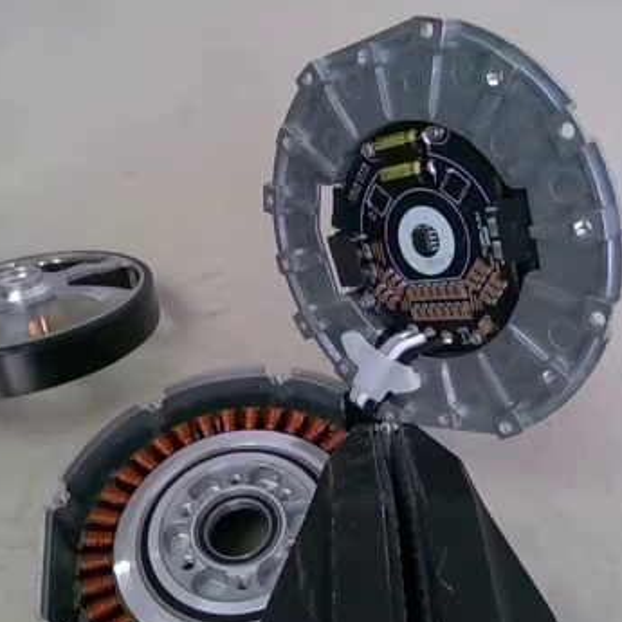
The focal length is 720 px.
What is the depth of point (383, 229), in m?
0.165
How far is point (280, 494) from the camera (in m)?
0.172
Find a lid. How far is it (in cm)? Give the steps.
Position in the image: (444, 208)
Opposite edges: (385, 31), (510, 434)
Size in the image = √((510 − 385)² + (434 − 31)²) = 422 px
True size ≈ 8.5 cm
Distance from the camera = focal length × true size ÷ size in the image = 720 × 8.5 ÷ 422 = 14.5 cm
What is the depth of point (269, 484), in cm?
17.6
